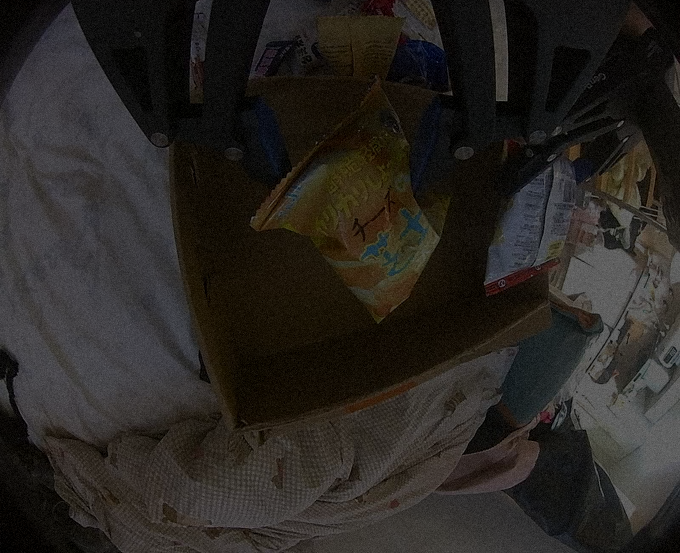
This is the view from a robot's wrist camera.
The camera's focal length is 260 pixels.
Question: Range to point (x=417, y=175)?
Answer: About 9.2 centimetres.

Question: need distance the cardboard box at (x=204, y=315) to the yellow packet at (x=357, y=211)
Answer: Around 9.1 centimetres, point to point.

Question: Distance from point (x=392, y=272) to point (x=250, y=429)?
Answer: Straight line: 10.8 centimetres.

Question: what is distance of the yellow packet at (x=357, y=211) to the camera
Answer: It's about 9.6 centimetres away.

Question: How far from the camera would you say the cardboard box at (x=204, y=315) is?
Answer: That's 11.7 centimetres.

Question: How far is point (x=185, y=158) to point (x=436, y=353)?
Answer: Straight line: 19.7 centimetres.

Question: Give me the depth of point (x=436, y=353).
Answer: That's 16.3 centimetres.

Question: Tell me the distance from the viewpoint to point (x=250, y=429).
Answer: 11.0 centimetres or so.

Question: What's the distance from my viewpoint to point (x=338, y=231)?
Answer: Somewhere near 9.8 centimetres.

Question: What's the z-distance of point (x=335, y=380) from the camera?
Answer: Around 15.2 centimetres.

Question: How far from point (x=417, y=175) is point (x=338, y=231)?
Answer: I get 3.7 centimetres.

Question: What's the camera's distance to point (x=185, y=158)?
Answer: 11.7 centimetres, roughly.

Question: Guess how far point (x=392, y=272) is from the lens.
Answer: I'd estimate 11.9 centimetres.

